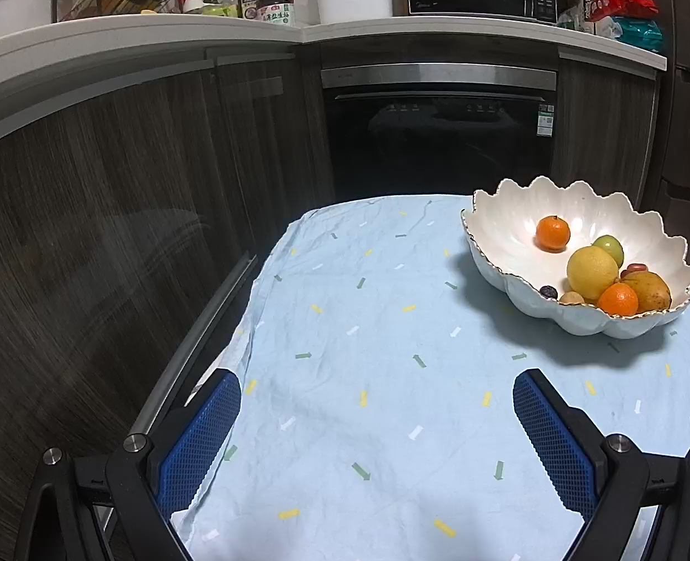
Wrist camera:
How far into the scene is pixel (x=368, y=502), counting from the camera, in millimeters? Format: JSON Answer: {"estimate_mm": 186}
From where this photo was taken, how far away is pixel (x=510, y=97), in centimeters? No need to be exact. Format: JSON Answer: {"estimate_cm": 67}
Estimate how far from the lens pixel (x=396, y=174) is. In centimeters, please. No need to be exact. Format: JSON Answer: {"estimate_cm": 86}
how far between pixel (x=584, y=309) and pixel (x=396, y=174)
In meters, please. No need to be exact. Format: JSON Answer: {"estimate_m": 0.72}
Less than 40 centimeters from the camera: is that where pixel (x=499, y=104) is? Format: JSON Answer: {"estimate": false}
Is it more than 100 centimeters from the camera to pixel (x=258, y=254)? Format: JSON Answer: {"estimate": false}
